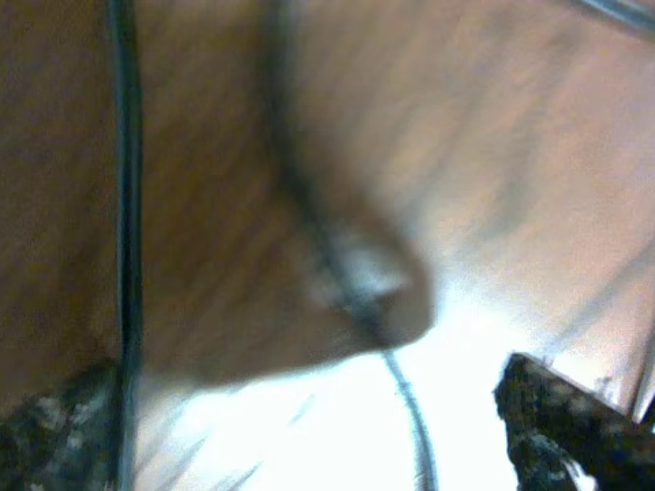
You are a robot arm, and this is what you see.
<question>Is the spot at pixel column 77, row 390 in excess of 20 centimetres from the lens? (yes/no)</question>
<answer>No</answer>
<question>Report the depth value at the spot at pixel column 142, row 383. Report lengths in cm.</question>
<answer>Around 9.8 centimetres</answer>
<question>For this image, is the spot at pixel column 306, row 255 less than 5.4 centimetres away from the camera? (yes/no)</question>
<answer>No</answer>
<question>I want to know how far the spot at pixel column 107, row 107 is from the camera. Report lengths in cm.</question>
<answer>Around 8.5 centimetres</answer>
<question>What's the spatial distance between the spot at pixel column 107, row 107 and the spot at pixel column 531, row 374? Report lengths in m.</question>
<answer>Around 0.102 metres</answer>
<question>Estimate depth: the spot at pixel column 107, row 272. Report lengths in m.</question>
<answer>Around 0.091 metres</answer>
